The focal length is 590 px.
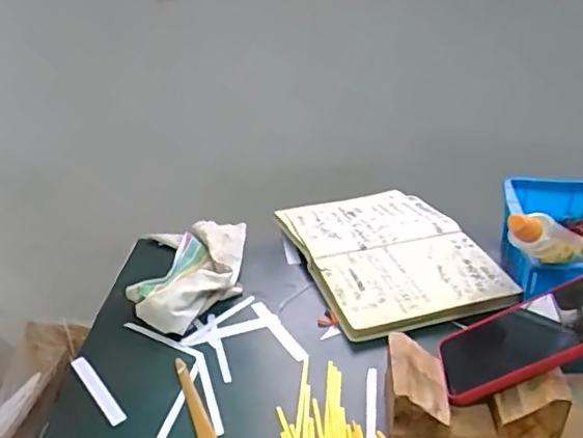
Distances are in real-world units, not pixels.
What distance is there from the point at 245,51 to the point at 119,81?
0.352 meters

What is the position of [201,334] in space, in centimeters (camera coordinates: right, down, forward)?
(-9.8, 12.7, 64.4)

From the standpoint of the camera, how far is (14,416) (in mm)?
998

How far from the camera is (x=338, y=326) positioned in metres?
0.640

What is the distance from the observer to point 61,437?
1.729 feet

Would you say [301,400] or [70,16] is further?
[70,16]

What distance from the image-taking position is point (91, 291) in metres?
1.461

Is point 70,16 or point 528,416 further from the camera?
point 70,16

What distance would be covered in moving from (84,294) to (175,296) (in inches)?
35.40

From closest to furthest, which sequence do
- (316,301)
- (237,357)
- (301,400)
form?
(301,400)
(237,357)
(316,301)

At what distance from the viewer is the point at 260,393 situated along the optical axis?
22.35 inches

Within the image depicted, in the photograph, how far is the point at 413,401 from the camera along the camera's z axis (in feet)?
1.571

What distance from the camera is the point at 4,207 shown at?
1.489 meters

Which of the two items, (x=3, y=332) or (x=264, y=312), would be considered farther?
(x=3, y=332)

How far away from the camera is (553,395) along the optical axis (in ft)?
1.555

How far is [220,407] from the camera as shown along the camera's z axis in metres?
0.554

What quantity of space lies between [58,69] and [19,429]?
2.982 ft

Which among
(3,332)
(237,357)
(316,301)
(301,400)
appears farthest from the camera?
(3,332)

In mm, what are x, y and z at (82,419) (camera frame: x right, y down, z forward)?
(-194, 186, 546)

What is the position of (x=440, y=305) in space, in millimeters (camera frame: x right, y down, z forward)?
(163, 95, 645)

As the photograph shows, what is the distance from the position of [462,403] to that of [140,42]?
1200 mm

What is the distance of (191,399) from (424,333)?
25.7 cm

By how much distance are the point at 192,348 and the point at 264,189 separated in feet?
2.754
